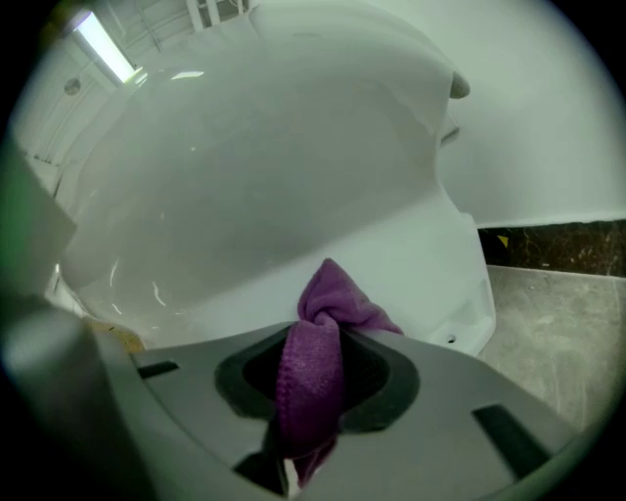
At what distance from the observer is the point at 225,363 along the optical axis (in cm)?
4.7

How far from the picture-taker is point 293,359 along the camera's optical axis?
0.234ft

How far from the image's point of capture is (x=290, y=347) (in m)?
0.076

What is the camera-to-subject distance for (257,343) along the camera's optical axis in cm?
6.6

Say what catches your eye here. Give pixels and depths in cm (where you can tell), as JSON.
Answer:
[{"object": "white bowl", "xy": [254, 195]}, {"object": "cloth", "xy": [315, 362], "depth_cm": 7.3}]

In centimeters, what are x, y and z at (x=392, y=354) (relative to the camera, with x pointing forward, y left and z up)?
(5.6, -3.5, -4.9)

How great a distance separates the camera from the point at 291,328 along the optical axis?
8.8 centimetres

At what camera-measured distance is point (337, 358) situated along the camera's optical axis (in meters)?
0.081

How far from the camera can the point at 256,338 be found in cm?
7.2

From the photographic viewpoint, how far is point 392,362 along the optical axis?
0.051m

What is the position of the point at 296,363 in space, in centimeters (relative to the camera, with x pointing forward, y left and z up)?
(7.0, 1.2, -6.4)
